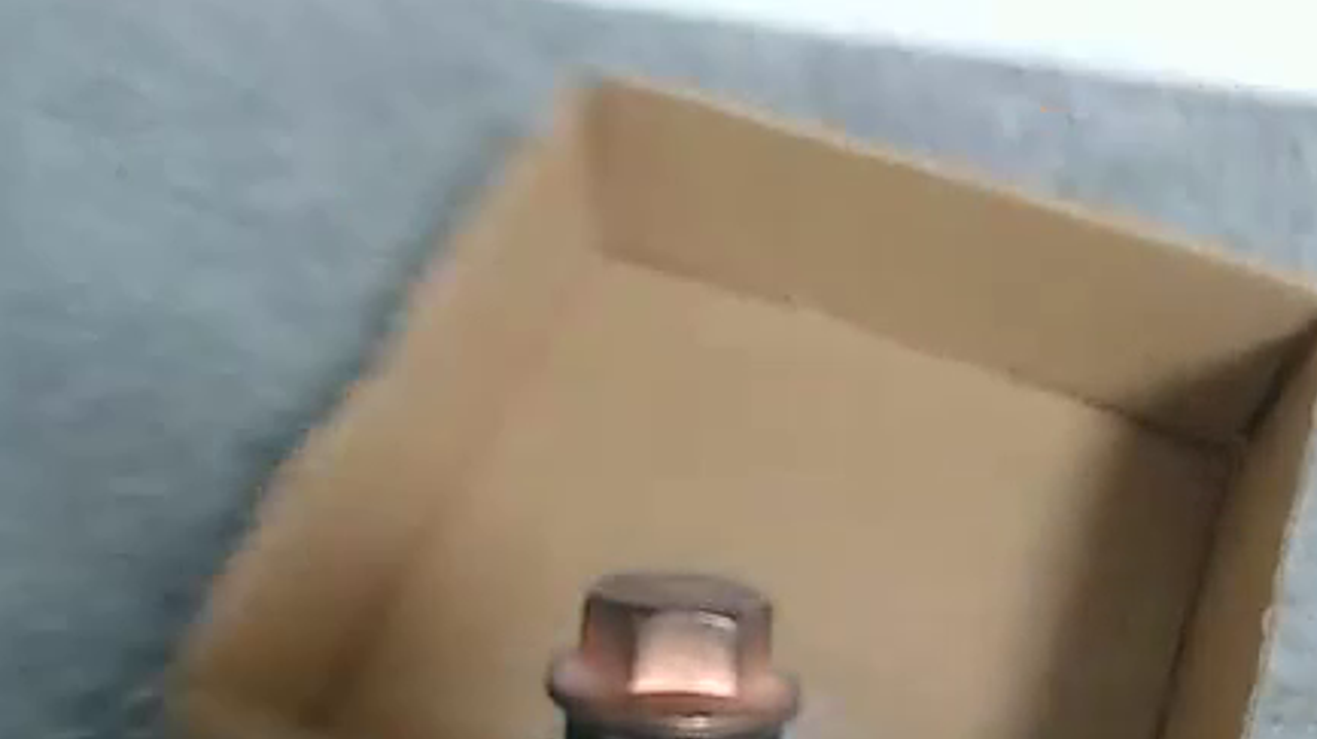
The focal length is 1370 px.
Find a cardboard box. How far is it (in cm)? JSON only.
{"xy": [993, 427], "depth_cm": 30.3}
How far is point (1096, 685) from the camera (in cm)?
27.0
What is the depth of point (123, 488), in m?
0.286
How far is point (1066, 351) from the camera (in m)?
0.299
